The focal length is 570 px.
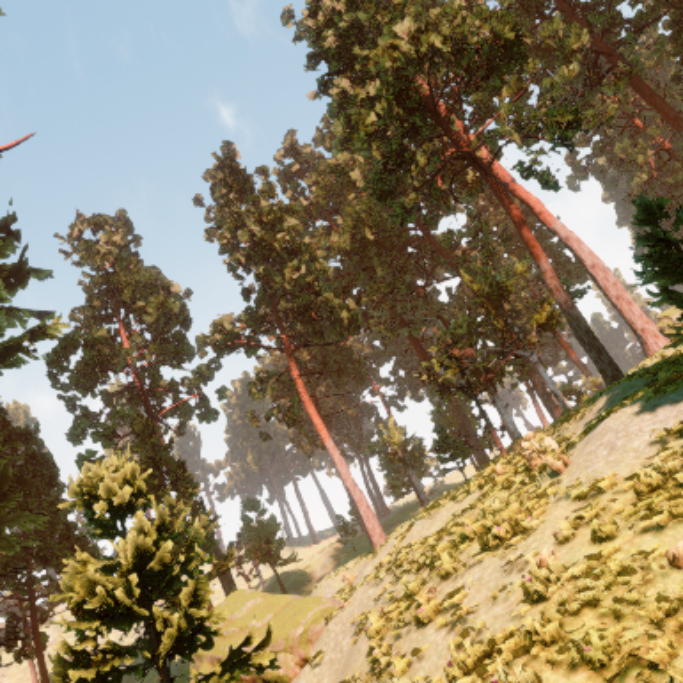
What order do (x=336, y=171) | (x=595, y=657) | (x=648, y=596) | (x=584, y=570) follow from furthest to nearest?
1. (x=336, y=171)
2. (x=584, y=570)
3. (x=648, y=596)
4. (x=595, y=657)

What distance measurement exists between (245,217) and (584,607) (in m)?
35.8

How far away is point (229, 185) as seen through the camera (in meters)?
42.6

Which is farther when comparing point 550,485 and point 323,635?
point 323,635

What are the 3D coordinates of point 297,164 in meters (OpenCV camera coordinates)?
(-4.41, -15.77, 53.75)

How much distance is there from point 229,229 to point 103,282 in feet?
47.6

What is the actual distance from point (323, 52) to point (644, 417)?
23.9 m

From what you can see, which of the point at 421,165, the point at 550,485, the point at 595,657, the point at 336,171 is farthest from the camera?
the point at 421,165

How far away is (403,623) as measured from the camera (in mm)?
11092

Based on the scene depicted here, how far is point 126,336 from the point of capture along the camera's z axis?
45766 mm

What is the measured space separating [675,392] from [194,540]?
1040 cm

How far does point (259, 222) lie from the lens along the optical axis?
3971 cm

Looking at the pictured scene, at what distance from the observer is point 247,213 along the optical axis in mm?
40437

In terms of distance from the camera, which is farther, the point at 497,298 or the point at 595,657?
the point at 497,298

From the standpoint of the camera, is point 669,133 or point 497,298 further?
point 669,133

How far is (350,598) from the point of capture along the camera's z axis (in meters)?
16.9

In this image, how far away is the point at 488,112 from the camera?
39.3 meters

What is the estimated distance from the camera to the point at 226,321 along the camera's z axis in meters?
38.2

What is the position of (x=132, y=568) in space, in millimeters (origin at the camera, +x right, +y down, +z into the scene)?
(-4554, 4910, 11380)

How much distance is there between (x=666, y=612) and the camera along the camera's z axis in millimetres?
6363

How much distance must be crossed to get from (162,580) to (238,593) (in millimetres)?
11459

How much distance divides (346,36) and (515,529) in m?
23.5

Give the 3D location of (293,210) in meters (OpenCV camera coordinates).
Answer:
(-3.58, -8.84, 40.50)
